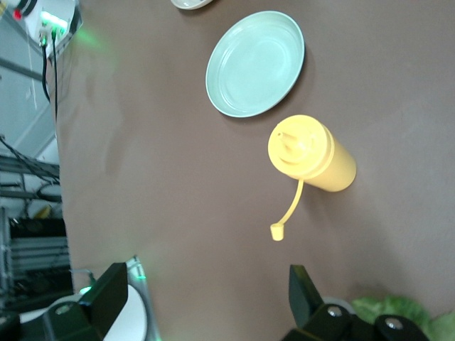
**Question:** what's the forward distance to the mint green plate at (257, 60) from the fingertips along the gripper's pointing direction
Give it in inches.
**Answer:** 14.6 inches

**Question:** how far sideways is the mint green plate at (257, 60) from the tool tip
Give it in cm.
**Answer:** Right by 6.5 centimetres

